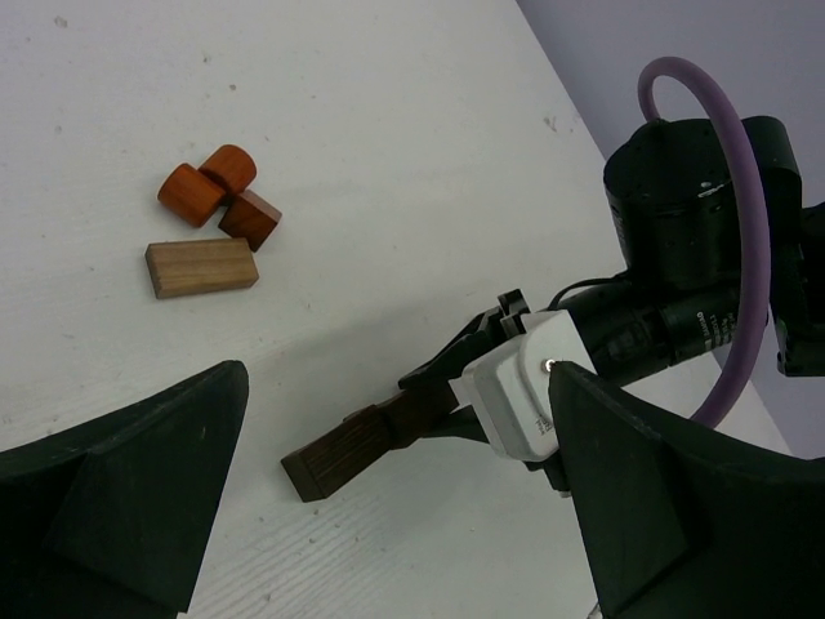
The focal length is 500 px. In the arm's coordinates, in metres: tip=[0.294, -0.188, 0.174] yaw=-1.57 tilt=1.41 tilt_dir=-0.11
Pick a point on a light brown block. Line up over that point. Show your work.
Light brown block: pixel (187, 267)
Spot straight below the gripper: (227, 494)
Offset right in the image ≈ -0.052 m
Offset up in the image ≈ 0.120 m
Image right, in the arm's axes = (cos(yaw), sin(yaw)) = (cos(-1.57), sin(-1.57)) = (0.001, -1.000)
Image up, in the arm's axes = (-sin(yaw), cos(yaw)) = (1.000, 0.001)
Move = offset right * image right + offset up * image up = -0.052 * (0.001, -1.000) + 0.120 * (1.000, 0.001) = (0.120, 0.052) m
New position = tip + move = (0.294, -0.188) + (0.120, 0.052) = (0.414, -0.136) m
Distance to move = sqrt(0.120^2 + 0.052^2) = 0.131 m
Lined up to begin with (within 0.02 m)? 0.131 >= 0.02, so no
